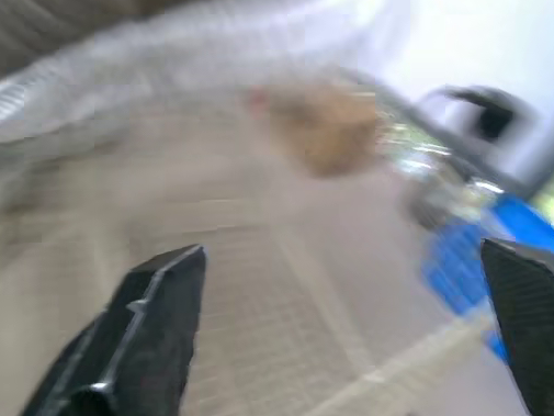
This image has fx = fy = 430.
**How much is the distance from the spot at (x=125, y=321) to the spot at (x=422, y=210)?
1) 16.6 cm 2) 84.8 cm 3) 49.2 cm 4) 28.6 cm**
3)

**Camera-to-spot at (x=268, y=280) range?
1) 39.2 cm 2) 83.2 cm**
1)

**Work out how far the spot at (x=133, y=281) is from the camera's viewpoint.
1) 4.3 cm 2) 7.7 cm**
2)

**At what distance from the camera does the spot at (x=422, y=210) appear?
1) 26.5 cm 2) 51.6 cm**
2)

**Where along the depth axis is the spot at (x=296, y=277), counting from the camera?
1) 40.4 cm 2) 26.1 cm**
1)

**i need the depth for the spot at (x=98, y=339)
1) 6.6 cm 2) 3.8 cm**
1)

